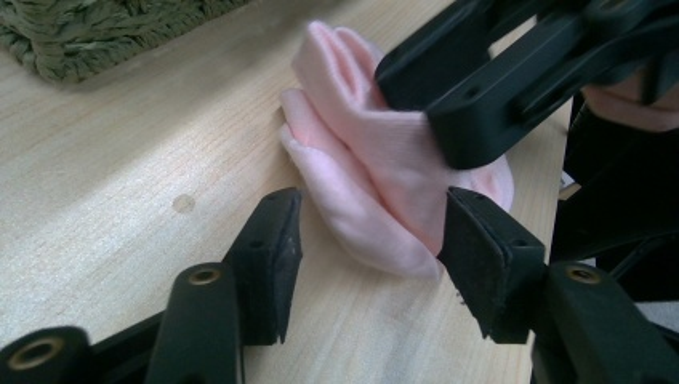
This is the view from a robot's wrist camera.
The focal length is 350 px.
Q1. distance from camera to point x=215, y=34?
1) 6.0 cm
2) 13.8 cm
3) 9.1 cm
A1. 2

Q2. What's the depth to point x=324, y=364?
1) 5.8 cm
2) 3.1 cm
3) 1.7 cm
4) 10.8 cm
A2. 4

Q3. How far off is point x=136, y=141 from whoever took this picture?
1) 10.7 cm
2) 17.0 cm
A3. 1

Q4. Need depth of point x=244, y=76 from the camera.
1) 23.2 cm
2) 13.7 cm
A4. 2

Q5. Estimate the camera's range to point x=196, y=40.
1) 6.8 cm
2) 13.2 cm
A5. 2

Q6. Give the 3D distance separating point x=136, y=141 and point x=244, y=76.
1) 8.1 cm
2) 4.9 cm
A6. 2

Q7. From the camera, how far is point x=87, y=140?
1) 6.2 cm
2) 10.1 cm
A7. 2

Q8. Camera-to-point x=223, y=364 range?
1) 9.4 cm
2) 4.7 cm
3) 18.8 cm
A8. 2

